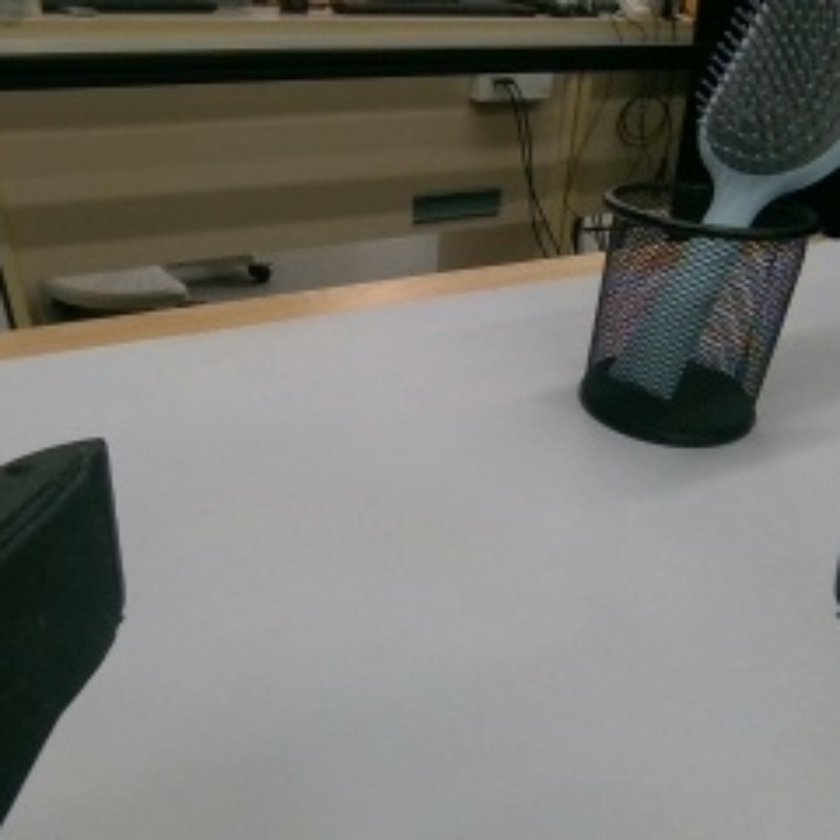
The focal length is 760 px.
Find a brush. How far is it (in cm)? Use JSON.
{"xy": [810, 57], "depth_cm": 29.3}
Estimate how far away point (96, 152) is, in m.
1.308
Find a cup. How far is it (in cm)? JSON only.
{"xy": [698, 278], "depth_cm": 30.6}
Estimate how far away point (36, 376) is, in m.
0.389
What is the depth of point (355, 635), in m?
0.239
